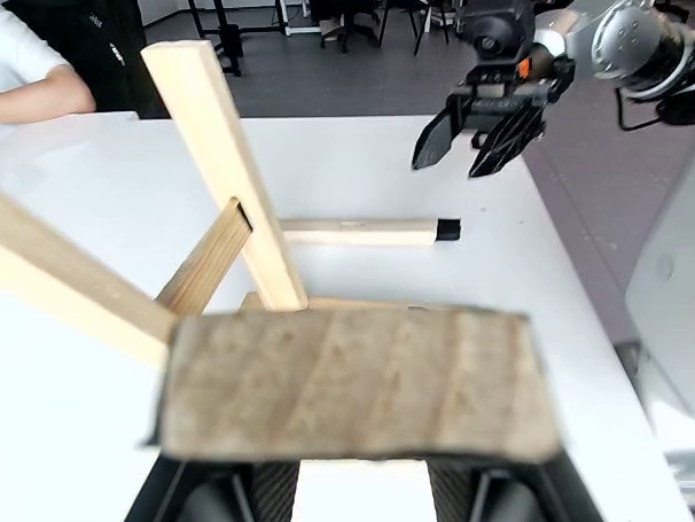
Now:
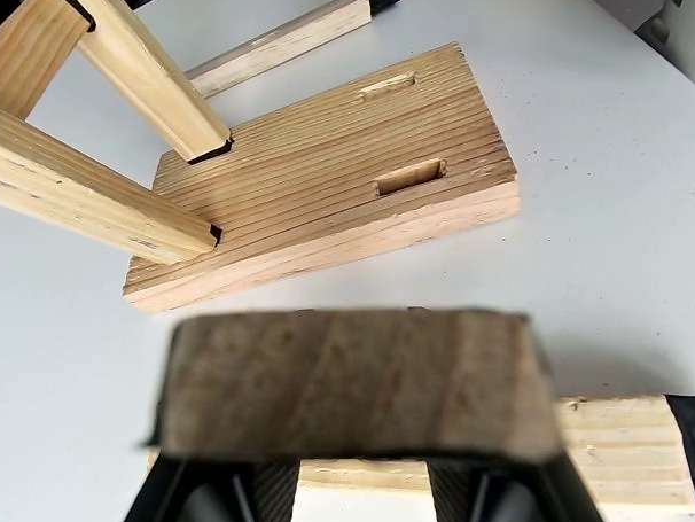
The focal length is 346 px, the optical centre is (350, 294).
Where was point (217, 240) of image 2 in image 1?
hidden
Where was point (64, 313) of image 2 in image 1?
[108, 389]
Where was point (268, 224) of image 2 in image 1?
hidden
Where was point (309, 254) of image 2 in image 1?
hidden
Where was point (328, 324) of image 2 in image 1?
on the gripper
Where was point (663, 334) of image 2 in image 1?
out of view
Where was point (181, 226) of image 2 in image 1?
hidden
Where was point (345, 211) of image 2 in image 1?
hidden
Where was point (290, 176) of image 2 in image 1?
hidden
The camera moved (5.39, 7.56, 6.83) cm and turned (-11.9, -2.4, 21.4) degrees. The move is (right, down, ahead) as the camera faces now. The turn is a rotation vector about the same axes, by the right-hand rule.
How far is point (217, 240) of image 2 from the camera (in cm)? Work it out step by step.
In image 1: hidden, so can't triangulate
Estimated depth ~ 21.4 cm
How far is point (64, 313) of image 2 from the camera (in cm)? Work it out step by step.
In image 1: (108, 389)
Lens distortion: small
With the camera's turn undone = (108, 389) rotated by (11.9, 2.4, -21.4) degrees = (176, 387)
Disparity in x = 176 - 64 = 112 px
Pixels from centre = 176 - 350 = -174 px
Depth = (focal length * move right - pixels from centre * move ahead) / disparity = (346 * 5.39 - (-174) * 6.83) / 112 = (1864.94 - (-1188.42)) / 112 = 3053.36 / 112 = 27.3 cm
